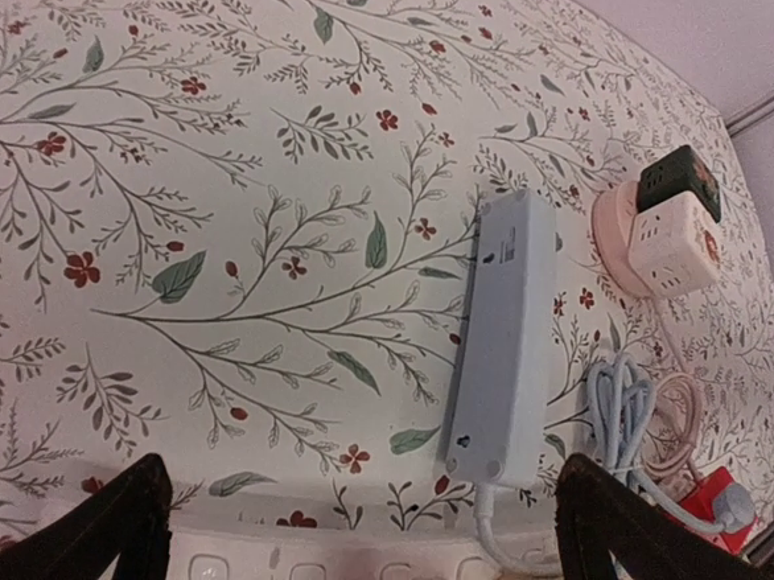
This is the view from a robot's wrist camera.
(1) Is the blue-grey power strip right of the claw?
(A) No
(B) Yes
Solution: (B) Yes
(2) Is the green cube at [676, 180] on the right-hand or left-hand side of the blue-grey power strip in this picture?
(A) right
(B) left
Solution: (A) right
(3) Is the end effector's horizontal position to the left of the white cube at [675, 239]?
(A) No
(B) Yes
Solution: (B) Yes
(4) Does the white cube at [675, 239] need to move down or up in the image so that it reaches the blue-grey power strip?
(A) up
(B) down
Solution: (B) down
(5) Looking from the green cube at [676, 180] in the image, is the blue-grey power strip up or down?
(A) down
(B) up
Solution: (A) down
